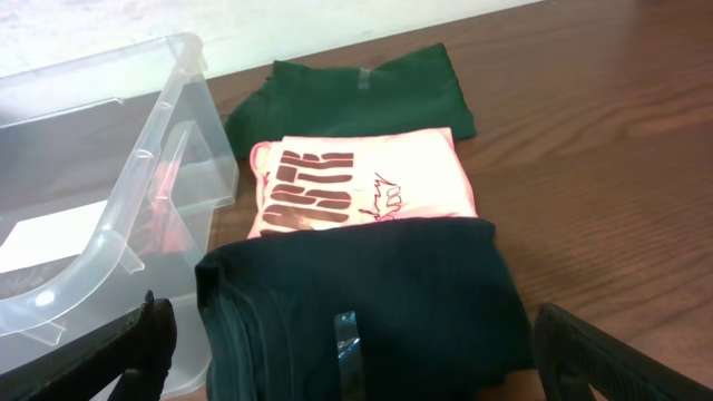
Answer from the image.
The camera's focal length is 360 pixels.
Question: Are you pointing at the dark garment at [399, 98] closely enough that the miss is under 3 centimetres? Write 1 for yes and 0 for no.
Answer: 0

Question: Tool tip moves 10 centimetres along its heading. Still short of the dark garment at [399, 98] afterwards? Write 1 for yes and 0 for no.
Answer: 1

